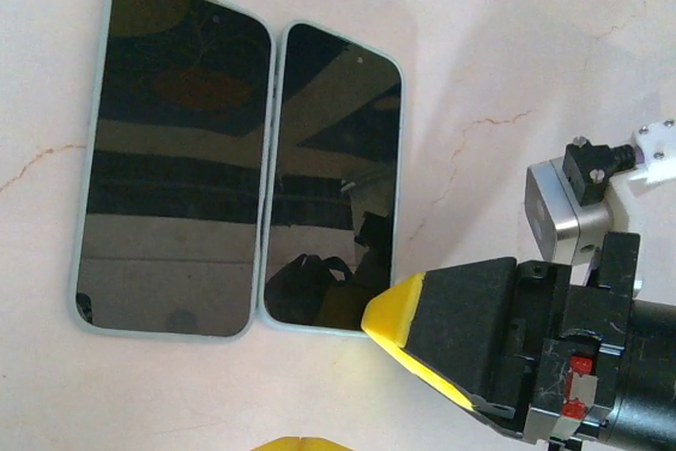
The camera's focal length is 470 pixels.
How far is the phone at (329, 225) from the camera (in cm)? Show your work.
Actual size ≈ 14.7 cm
Opposite edges: (324, 327), (341, 37)
Size in pixels = √((341 − 324)² + (327 − 37)²) = 290 px
Depth = focal length × actual size ÷ size in pixels = 470 × 14.7 ÷ 290 = 23.8 cm
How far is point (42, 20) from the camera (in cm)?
18.2
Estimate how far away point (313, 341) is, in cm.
22.7
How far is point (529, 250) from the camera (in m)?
0.309
